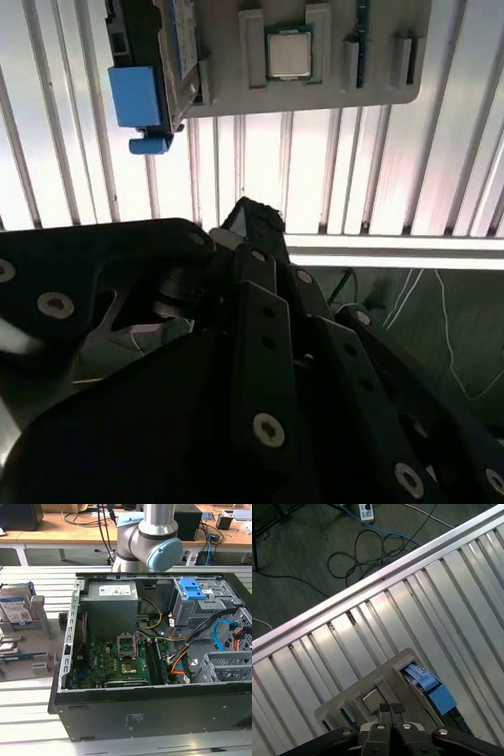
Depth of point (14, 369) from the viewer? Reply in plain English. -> From the lens, point (14, 369) is about 68 mm away.
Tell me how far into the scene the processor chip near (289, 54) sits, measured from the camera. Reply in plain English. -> Relative to the camera, the processor chip near (289, 54) sits at a depth of 307 mm.
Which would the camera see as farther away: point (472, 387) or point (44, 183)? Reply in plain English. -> Of point (472, 387) and point (44, 183), the one with the larger depth is point (472, 387).
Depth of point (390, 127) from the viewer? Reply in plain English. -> Point (390, 127) has a depth from the camera of 354 mm.
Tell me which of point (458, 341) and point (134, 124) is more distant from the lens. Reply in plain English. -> Of the two, point (458, 341) and point (134, 124), the farther is point (458, 341).
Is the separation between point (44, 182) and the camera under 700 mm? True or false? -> True
